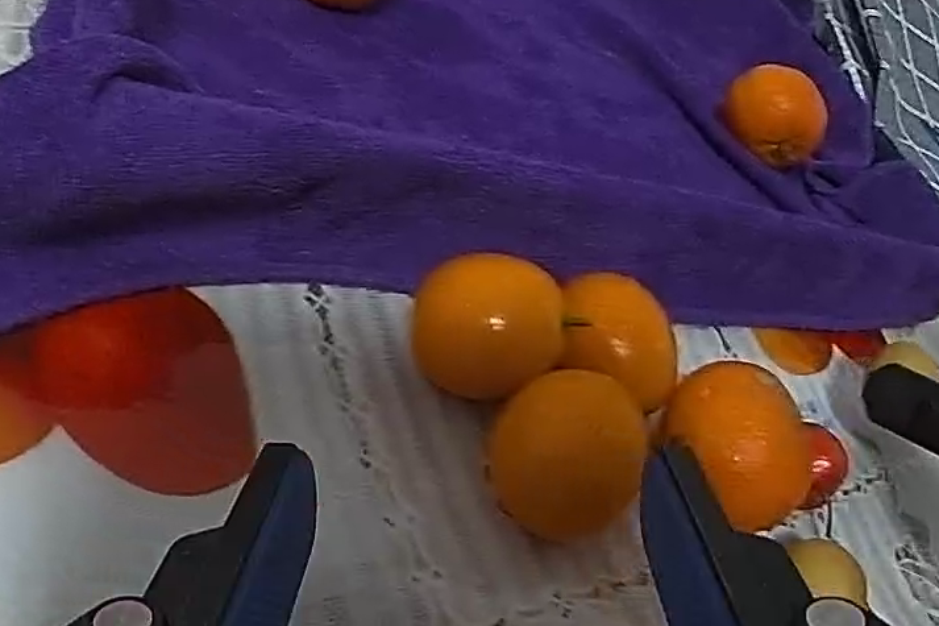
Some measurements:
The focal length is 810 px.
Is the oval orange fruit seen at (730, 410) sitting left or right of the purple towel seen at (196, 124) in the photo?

right

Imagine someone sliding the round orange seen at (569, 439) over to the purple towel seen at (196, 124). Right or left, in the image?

left

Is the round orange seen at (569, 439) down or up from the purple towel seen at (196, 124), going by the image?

down

